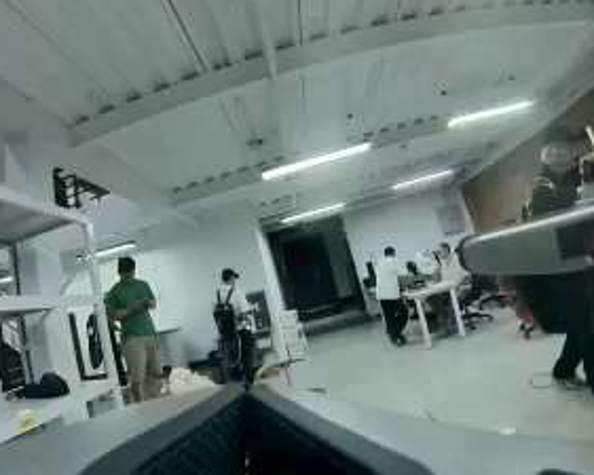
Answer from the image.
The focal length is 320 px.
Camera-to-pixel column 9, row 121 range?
Estimated at 144 cm.
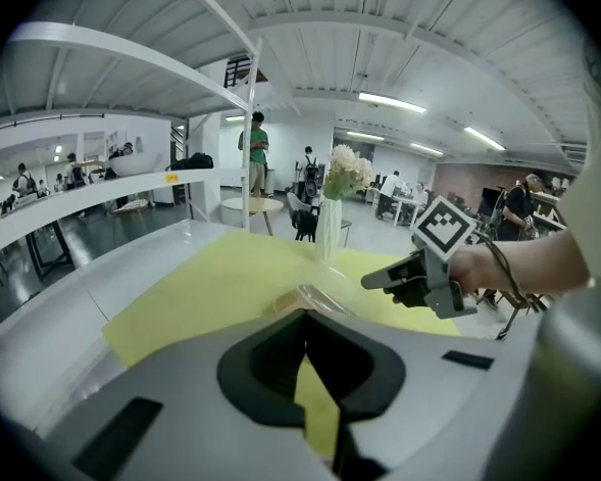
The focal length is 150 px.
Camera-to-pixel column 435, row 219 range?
Estimated at 17 cm.
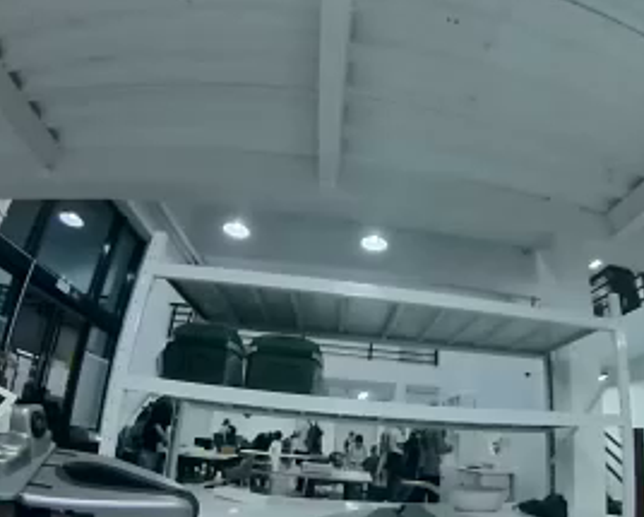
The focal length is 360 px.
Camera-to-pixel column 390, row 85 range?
Estimated at 172 cm.
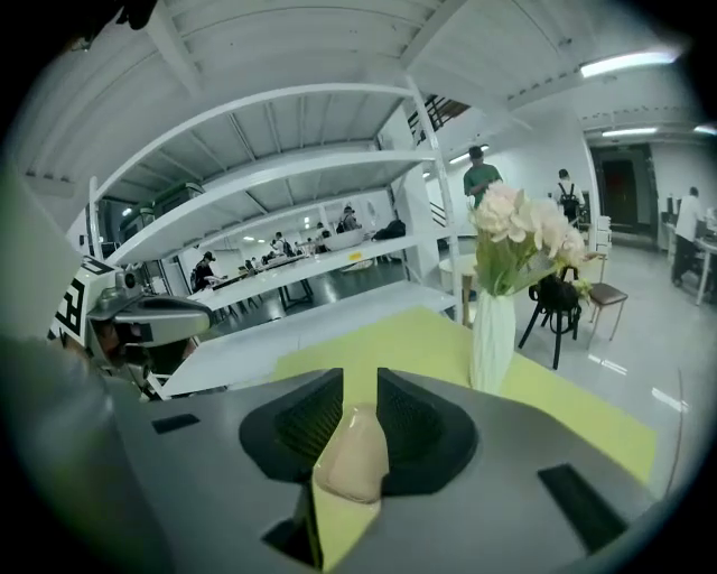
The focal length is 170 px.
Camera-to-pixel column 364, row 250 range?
Estimated at 73 cm.
